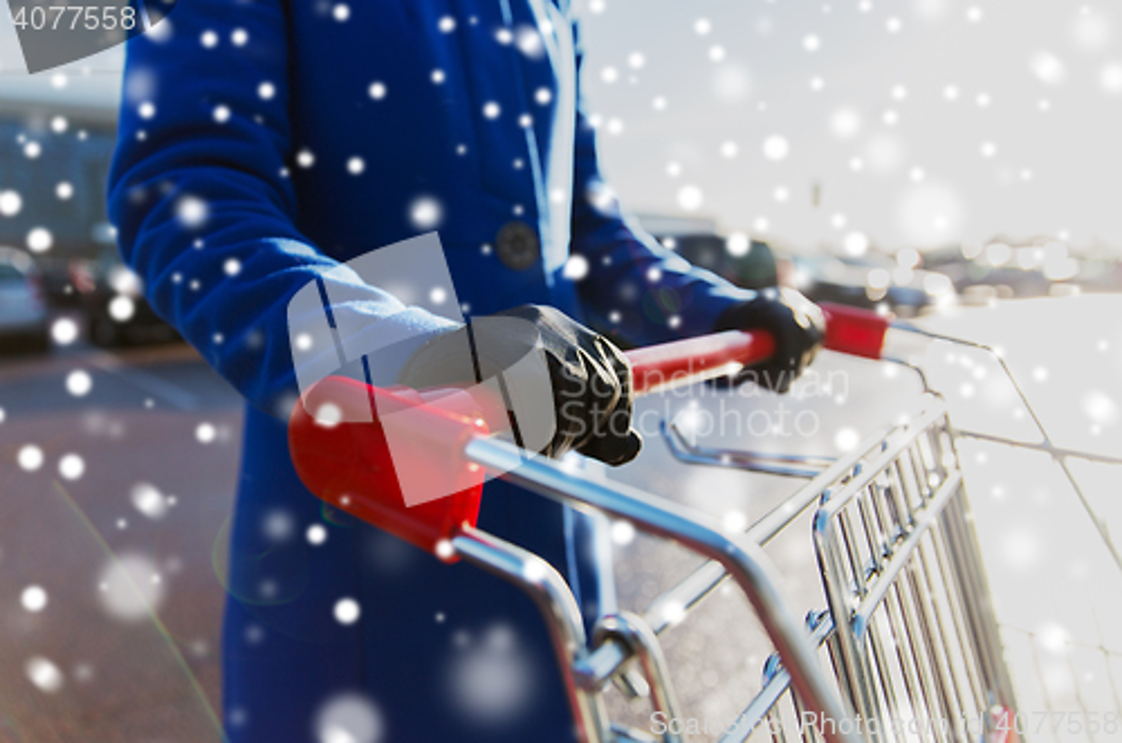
Q1. What's the z-distance of the red cart handle from the camera (mm)?
A1. 630 mm

Q2. With the gripper opened to 49 mm, will the black leather glove at <564, 369> fit between the fingers? Answer yes or no.
A2. No

